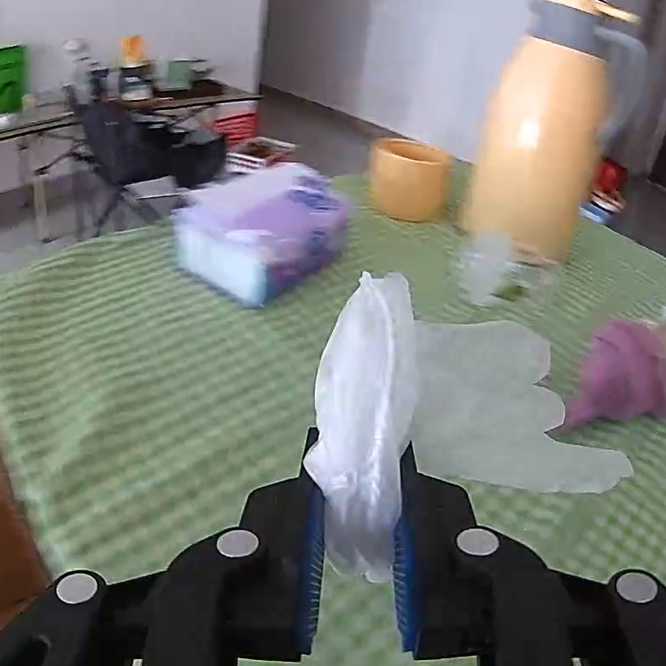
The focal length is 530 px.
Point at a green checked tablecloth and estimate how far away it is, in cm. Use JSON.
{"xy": [155, 388], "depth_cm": 33.4}
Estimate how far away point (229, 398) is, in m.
0.340
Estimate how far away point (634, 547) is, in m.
0.275
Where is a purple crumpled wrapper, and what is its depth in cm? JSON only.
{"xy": [625, 378], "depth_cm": 33.9}
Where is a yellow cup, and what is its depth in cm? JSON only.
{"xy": [410, 178], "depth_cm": 59.3}
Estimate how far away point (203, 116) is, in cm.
223.0
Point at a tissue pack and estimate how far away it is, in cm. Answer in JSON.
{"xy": [262, 233], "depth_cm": 41.6}
